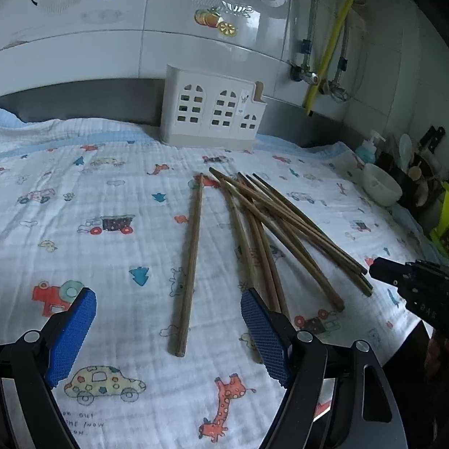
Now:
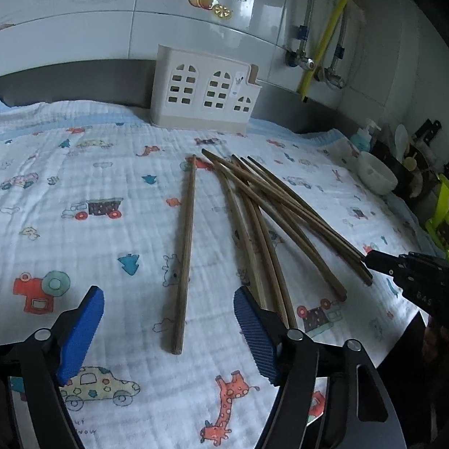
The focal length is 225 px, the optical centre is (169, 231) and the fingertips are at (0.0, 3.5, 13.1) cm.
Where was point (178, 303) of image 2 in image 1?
[182, 311]
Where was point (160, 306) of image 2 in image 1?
[167, 313]
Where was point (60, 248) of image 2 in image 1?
[76, 260]
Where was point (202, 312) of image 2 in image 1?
[205, 320]
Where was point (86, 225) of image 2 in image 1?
[100, 240]
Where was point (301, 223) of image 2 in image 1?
[302, 238]
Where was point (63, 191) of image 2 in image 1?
[78, 208]
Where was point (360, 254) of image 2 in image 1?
[361, 266]
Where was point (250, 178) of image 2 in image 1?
[254, 196]
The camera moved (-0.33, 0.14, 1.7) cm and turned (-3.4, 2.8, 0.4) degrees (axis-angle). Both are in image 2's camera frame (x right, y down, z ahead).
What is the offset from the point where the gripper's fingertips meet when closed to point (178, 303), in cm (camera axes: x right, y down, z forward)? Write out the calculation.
Same point in image 1: (182, 311)
Lens distortion: small
Without the rotation = (182, 311) rotated by (3.4, -2.8, -0.4) degrees = (171, 296)
Shift in x = 171 - 178 = -7 px, too small to triangulate
Estimated depth: about 14.2 cm
Right of the camera: about 0.6 cm
Down from the camera: about 4.7 cm
From the fingertips = (right, down, depth) - fingertips = (0.6, 4.7, 14.2) - (0.0, 3.5, 13.1) = (0.6, 1.2, 1.1) cm
Between the fingers? maybe
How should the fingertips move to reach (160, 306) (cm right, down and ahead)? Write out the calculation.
Same point in image 1: (167, 313)
Lens distortion: small
Without the rotation = (167, 313) rotated by (3.4, -2.8, -0.4) degrees = (157, 298)
Shift in y = 298 - 306 = -8 px, too small to triangulate
Estimated depth: about 14.2 cm
Right of the camera: about -0.6 cm
Down from the camera: about 4.9 cm
From the fingertips = (right, down, depth) - fingertips = (-0.6, 4.9, 14.2) - (0.0, 3.5, 13.1) = (-0.6, 1.4, 1.1) cm
Between the fingers? maybe
